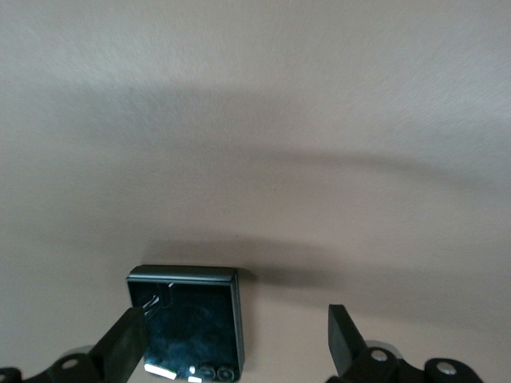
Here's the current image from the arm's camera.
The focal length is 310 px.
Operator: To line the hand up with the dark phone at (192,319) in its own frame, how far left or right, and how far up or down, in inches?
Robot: left: 1.3 inches; down: 0.9 inches
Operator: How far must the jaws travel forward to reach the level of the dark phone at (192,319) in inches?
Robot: about 1.5 inches
